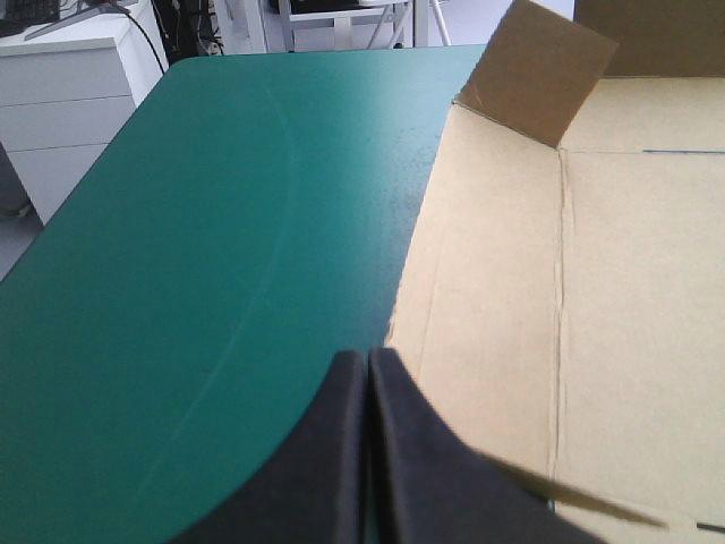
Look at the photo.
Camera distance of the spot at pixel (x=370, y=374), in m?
0.103
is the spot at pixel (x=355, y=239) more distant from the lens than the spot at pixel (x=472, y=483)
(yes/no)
Yes.
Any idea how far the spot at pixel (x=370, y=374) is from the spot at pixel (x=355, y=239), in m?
0.326
